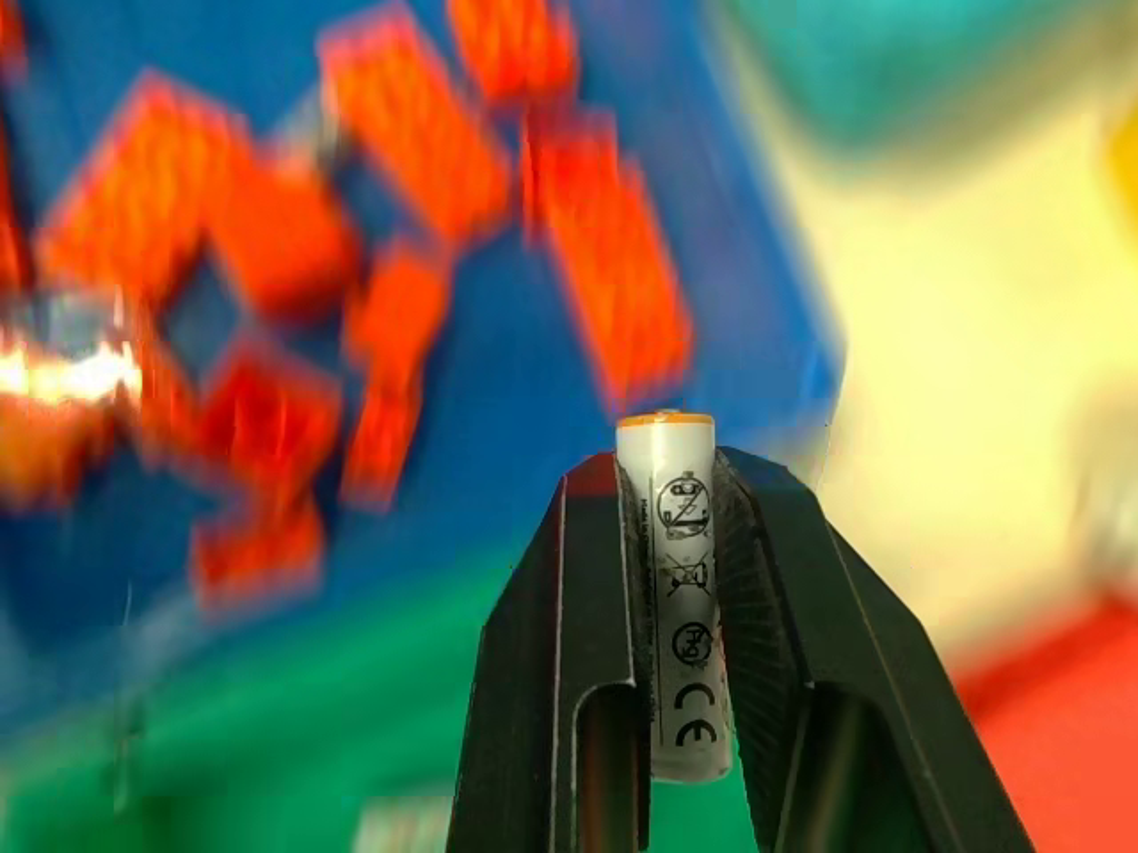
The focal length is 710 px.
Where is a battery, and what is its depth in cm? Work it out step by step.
Position in the image: (678, 596)
Edge pixels: (663, 412), (697, 782)
Apparent span = sqrt((697 - 663)^2 + (782 - 412)^2) = 372 px
True span: about 4.7 cm
Distance = focal length * true span / apparent span = 710 * 4.7 / 372 = 9.0 cm
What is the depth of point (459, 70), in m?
0.221
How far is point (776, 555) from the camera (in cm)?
6.8
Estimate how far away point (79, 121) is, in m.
0.201
